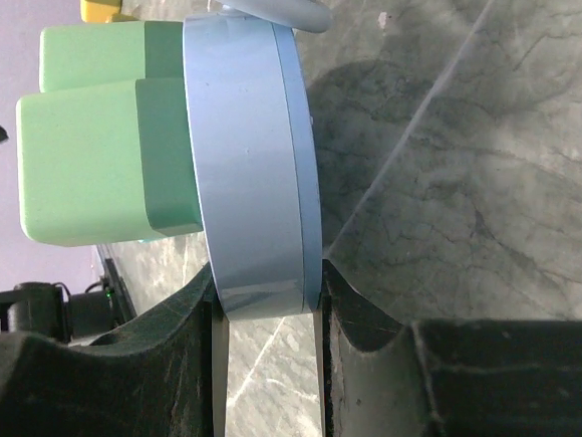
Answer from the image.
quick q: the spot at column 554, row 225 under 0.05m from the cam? No.
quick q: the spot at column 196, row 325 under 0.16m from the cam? Yes.
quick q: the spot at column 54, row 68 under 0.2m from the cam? Yes.
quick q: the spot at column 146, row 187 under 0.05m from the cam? No.
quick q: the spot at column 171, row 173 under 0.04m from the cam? No.
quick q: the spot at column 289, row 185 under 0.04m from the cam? No.
